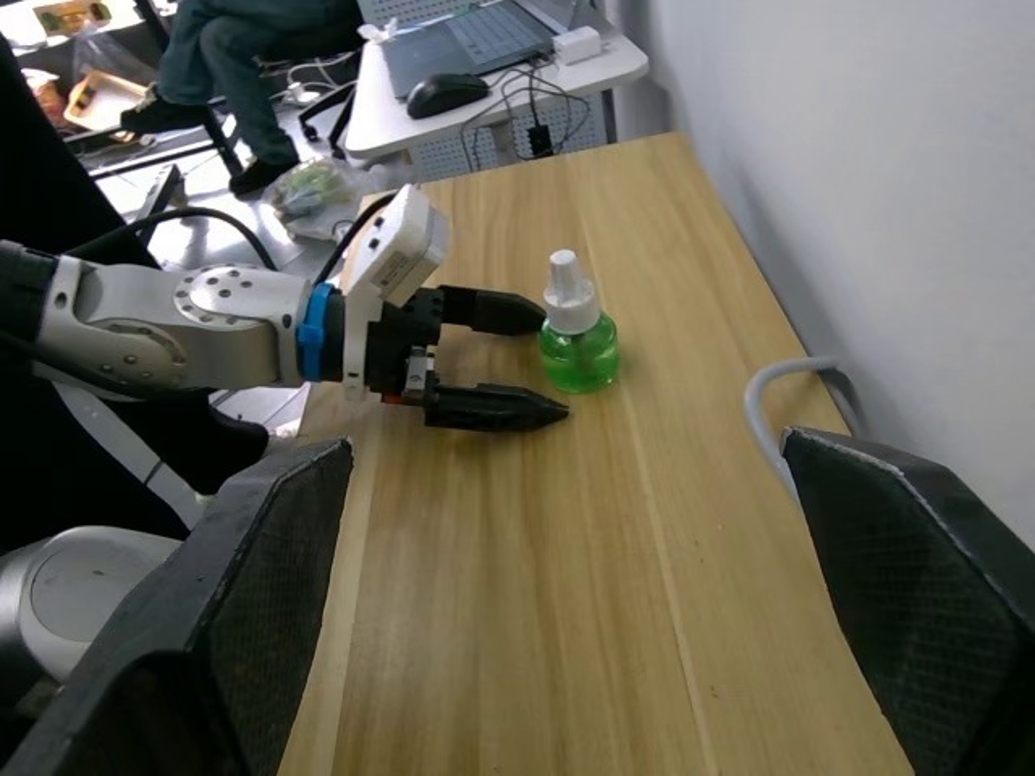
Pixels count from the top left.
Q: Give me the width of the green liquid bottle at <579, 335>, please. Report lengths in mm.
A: The green liquid bottle at <579, 335>: about 36 millimetres.
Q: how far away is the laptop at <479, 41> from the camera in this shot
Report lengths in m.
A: I'd estimate 0.860 metres.
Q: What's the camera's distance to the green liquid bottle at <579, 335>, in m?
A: Its depth is about 0.348 metres.
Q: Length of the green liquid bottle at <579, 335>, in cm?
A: Roughly 8.1 centimetres at its longest.
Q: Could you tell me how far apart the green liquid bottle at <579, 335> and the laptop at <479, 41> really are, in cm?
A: Approximately 68.2 centimetres.
